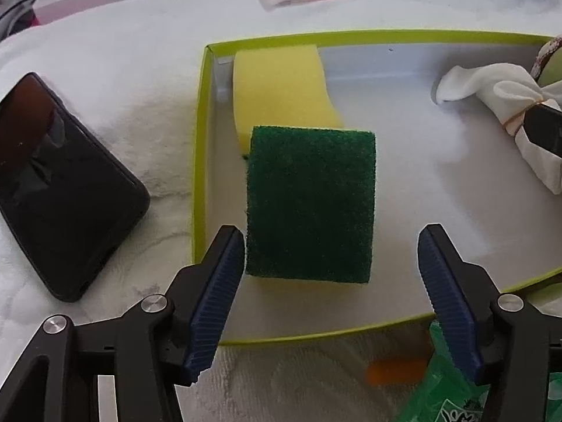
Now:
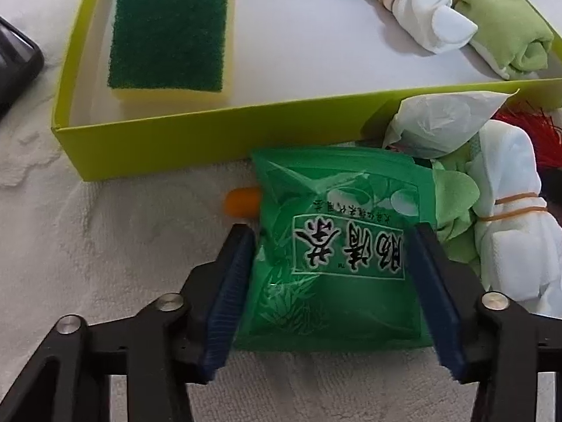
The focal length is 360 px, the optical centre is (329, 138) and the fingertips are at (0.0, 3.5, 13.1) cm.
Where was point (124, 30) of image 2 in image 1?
[261, 218]
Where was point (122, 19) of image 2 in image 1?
[257, 205]
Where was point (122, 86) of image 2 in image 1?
[264, 276]
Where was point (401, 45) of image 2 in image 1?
[527, 186]
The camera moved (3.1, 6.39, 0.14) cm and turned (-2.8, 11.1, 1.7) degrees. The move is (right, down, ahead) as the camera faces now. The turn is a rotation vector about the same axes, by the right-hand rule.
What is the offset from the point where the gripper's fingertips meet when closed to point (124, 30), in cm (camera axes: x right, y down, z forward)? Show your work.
In image 1: (261, 218)
Lens distortion: too large to triangulate
Depth by eye ≈ 11.5 cm
Right of the camera ≈ -7.7 cm
Down from the camera ≈ -4.1 cm
Offset = (right, down, depth) - fingertips = (-7.7, -4.1, 11.5) - (0.0, 3.5, 13.1) = (-7.7, -7.6, -1.6) cm
Is that point where the fingertips would close? no
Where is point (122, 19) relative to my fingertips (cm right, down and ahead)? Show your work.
In image 1: (257, 205)
Lens distortion: too large to triangulate
Depth by eye ≈ 11.5 cm
Right of the camera ≈ -7.8 cm
Down from the camera ≈ -4.5 cm
Offset = (right, down, depth) - fingertips = (-7.8, -4.5, 11.5) - (0.0, 3.5, 13.1) = (-7.8, -8.0, -1.6) cm
Is that point where the fingertips would close? no
